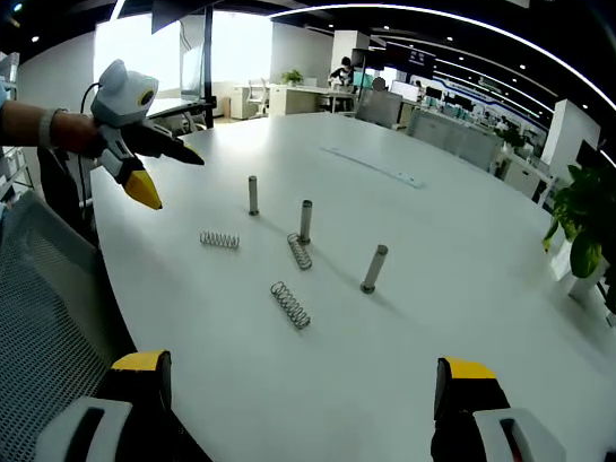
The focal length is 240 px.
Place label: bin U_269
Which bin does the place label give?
Bin U_269
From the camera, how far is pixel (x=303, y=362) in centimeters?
18.4
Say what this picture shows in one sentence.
A white table in an office holds a few metal springs and upright metal pins, with a hand-held gripper reaching in from the left.
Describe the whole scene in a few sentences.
A large white table in an open office has small metal parts spread on it, and a person's hand holds a gripper with yellow tips on the left. Two more yellow-tipped fingers show at the bottom edge of the view. Desks, chairs and bright strip lights fill the background.
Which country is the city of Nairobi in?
Nairobi is in Kenya.
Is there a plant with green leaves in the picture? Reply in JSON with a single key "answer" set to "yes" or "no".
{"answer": "yes"}
